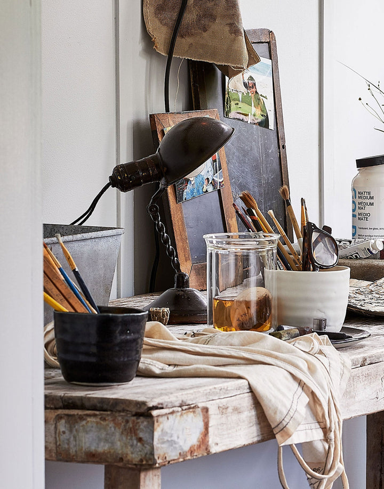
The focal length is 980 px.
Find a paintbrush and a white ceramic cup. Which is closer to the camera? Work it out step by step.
Paintbrush: at (76, 273), depth ≈ 117.1 cm
White ceramic cup: at (312, 296), depth ≈ 145.0 cm
Depths: 117.1 < 145.0
Closer to the camera: paintbrush
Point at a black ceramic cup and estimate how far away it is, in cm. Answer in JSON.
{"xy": [100, 345], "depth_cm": 112.8}
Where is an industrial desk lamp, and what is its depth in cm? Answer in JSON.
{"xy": [168, 172], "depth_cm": 162.6}
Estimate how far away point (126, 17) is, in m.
1.921
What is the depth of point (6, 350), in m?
1.010
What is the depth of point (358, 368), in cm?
133.0
